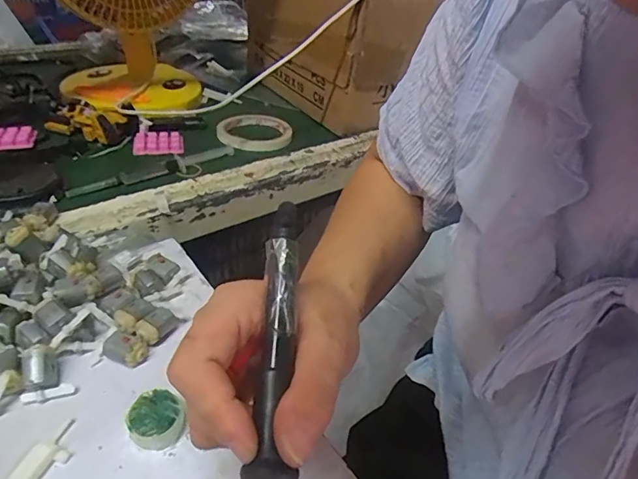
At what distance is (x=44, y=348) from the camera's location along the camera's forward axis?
313 mm

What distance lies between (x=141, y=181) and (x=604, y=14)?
18.05 inches

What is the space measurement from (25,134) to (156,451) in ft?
1.527

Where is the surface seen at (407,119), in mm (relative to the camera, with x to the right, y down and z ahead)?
(65, -89, 353)

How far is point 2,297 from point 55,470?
12.9 cm

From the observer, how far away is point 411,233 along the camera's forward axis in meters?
0.385

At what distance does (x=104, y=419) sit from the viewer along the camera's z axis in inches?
12.04

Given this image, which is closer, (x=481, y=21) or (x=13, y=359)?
(x=481, y=21)

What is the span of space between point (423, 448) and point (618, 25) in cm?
34.5

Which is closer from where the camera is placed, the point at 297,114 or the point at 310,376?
the point at 310,376

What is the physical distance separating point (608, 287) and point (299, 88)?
600 mm

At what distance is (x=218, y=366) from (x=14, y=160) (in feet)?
1.503

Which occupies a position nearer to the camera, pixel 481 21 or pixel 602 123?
pixel 602 123

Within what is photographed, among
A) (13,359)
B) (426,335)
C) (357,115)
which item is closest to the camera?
(13,359)

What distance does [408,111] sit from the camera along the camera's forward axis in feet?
1.153

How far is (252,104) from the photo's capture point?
73.1cm

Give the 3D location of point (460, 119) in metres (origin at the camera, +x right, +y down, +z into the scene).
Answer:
(0.079, -0.067, 0.266)

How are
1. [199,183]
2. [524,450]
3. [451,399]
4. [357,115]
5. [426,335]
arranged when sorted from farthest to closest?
1. [426,335]
2. [357,115]
3. [199,183]
4. [451,399]
5. [524,450]

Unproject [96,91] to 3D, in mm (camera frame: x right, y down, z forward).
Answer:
(-309, -206, 662)

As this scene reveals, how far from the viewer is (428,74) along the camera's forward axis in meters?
0.327

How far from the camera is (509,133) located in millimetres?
243

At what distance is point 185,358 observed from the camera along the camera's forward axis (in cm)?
19.0

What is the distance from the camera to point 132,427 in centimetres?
28.9
